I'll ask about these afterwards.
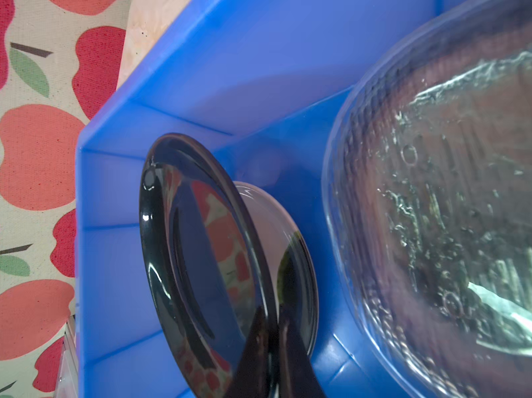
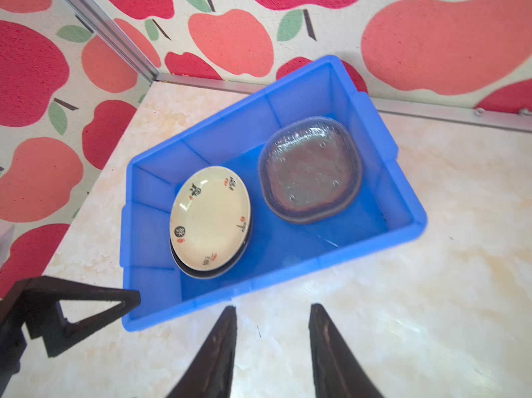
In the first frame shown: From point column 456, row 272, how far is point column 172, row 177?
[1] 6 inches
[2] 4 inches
1

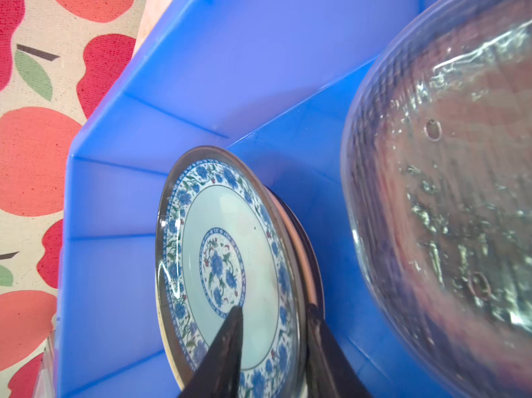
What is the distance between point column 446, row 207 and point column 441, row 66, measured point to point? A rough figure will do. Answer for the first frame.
2 inches

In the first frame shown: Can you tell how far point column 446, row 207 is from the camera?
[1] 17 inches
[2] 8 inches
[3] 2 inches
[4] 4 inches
4

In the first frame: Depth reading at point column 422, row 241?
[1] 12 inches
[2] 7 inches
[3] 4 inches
3

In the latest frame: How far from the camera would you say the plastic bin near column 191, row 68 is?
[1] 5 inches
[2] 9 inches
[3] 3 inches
1

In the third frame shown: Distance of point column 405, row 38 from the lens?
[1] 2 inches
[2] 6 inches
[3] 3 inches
3

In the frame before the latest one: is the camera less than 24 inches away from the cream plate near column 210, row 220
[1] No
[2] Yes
2

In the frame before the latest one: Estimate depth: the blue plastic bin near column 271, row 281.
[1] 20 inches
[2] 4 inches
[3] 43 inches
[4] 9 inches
4

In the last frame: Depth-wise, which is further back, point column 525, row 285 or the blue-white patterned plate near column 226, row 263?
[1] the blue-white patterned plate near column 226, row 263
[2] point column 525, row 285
1

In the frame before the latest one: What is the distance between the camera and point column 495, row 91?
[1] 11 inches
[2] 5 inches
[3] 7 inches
1

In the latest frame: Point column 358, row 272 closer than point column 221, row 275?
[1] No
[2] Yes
2

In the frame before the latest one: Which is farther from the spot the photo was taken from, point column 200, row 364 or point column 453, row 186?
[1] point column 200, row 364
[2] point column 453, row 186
2

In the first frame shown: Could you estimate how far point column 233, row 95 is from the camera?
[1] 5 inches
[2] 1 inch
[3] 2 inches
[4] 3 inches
1

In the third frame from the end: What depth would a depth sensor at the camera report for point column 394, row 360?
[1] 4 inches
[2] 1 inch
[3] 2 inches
1

